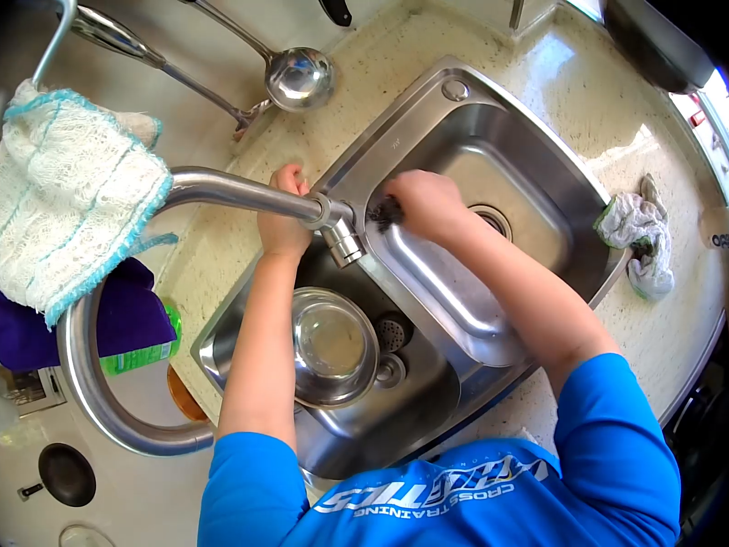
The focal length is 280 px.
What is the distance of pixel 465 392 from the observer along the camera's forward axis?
13.51 inches

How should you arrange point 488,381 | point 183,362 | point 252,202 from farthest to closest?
point 183,362, point 488,381, point 252,202

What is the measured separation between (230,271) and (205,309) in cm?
9.5

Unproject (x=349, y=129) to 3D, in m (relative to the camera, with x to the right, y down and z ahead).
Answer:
(-0.018, -0.202, 0.357)

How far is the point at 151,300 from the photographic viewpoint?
7.09 inches

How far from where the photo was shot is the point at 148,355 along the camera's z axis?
1.228ft

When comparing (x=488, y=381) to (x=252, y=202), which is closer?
(x=252, y=202)

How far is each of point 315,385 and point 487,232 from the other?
0.425m

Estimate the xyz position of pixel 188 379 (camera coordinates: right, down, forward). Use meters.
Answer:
(-0.359, 0.217, 0.463)

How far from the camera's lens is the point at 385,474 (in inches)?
9.21

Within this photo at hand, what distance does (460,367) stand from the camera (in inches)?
13.74

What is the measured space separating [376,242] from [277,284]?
196 mm

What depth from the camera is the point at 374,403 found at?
0.520 meters

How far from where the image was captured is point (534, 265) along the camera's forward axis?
246 mm

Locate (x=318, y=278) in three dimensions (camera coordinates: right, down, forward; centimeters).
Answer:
(-9.0, 0.9, 54.8)

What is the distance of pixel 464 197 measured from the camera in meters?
0.460

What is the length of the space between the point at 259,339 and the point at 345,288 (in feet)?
0.954

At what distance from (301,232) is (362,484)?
0.298 meters

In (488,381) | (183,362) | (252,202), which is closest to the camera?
(252,202)

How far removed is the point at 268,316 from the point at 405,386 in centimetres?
33.3

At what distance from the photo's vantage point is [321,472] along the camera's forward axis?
382mm

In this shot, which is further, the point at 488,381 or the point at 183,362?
the point at 183,362
